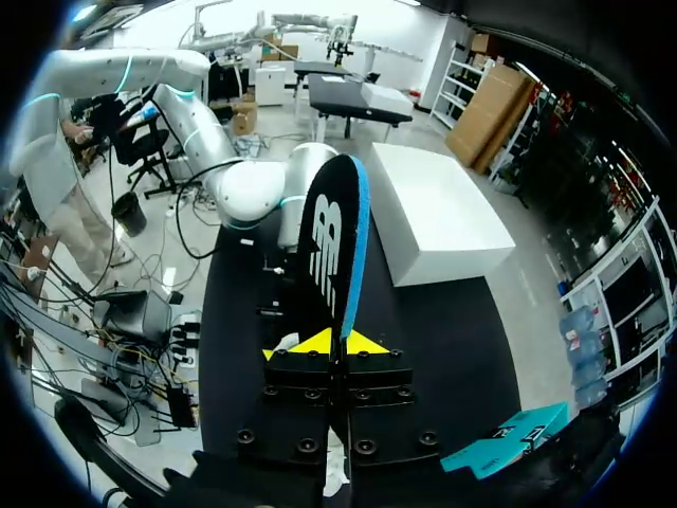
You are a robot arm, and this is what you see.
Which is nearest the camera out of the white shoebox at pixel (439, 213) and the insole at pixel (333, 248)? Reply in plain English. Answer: The white shoebox at pixel (439, 213) and the insole at pixel (333, 248) differ in depth, and the closer of them is the insole.
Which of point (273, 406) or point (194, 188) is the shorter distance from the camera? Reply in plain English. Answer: In this photo, of point (273, 406) and point (194, 188), the one closer to the camera is point (273, 406).
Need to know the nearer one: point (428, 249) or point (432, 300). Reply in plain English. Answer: Depth-wise, of point (428, 249) and point (432, 300), the nearer is point (428, 249).
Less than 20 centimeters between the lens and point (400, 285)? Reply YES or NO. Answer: NO
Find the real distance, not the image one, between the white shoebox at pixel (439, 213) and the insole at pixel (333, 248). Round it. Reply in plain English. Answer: The vector from the white shoebox at pixel (439, 213) to the insole at pixel (333, 248) has a length of 62 centimeters.
